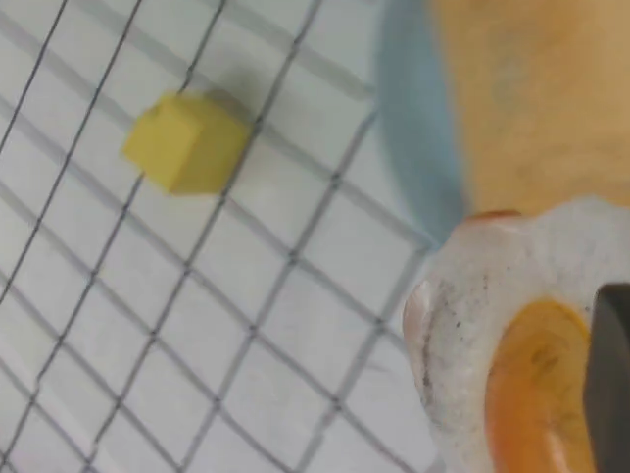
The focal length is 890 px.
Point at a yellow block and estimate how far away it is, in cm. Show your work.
Pixel: (185, 140)
Opposite edges: (144, 113), (229, 175)
Apparent span = sqrt((229 - 144)^2 + (175 - 113)^2) = 105 px
Physical span: about 4.8 cm
Depth = focal length * physical span / apparent span = 890 * 4.8 / 105 = 40.7 cm
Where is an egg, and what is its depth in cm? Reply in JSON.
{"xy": [499, 304], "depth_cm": 15.1}
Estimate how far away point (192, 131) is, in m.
0.383
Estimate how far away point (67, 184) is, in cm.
47.6
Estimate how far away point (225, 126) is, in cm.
39.9
